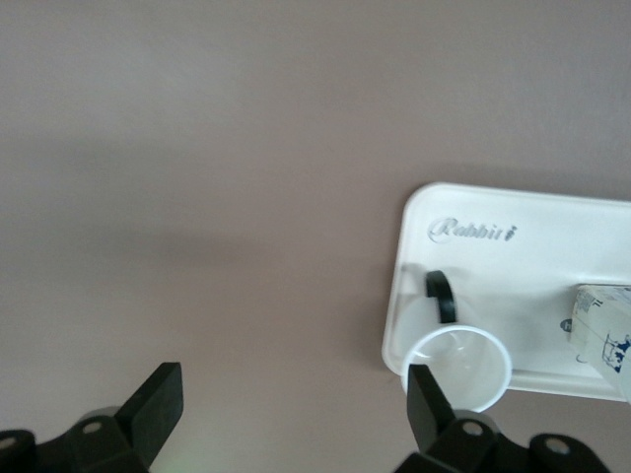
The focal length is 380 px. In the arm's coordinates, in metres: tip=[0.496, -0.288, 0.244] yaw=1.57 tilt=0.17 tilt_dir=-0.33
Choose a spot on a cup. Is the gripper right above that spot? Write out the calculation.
Cup: at (458, 360)
Going straight down, the gripper lands at: (322, 241)
Gap right in the image ≈ 0.152 m
Gap up in the image ≈ -0.138 m
Image right, in the arm's axes = (cos(yaw), sin(yaw)) = (cos(1.57), sin(1.57)) = (0.001, 1.000)
Image up, in the arm's axes = (-sin(yaw), cos(yaw)) = (-1.000, 0.001)
Move = gap right × image right + gap up × image up = 0.152 × (0.001, 1.000) + (-0.138) × (-1.000, 0.001) = (0.138, 0.152) m
Target = tip + move = (0.496, -0.288) + (0.138, 0.152) = (0.634, -0.136) m
Length of the move = √(0.138² + 0.152²) = 0.205 m
Lined up (within 0.02 m)? 0.205 ≥ 0.02, so no
